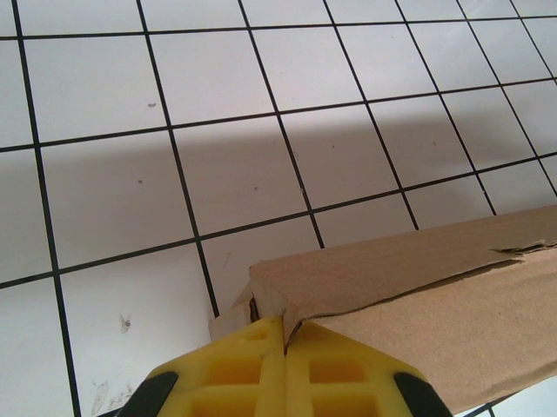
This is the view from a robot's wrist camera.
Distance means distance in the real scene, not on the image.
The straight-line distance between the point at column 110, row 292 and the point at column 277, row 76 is 24.3 centimeters.
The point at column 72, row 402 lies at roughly 21.8 centimeters from the camera.
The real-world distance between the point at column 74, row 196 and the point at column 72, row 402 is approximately 14.0 centimeters.
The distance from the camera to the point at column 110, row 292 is 24.3 centimeters.
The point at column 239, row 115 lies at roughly 31.3 centimeters from the camera.
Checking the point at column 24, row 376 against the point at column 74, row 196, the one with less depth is the point at column 24, row 376.
